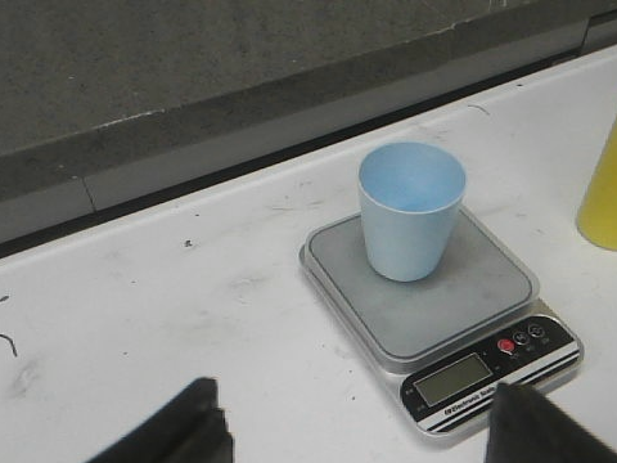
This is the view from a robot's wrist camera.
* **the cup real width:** 6.4 cm
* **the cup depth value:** 46.1 cm
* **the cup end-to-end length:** 9.9 cm
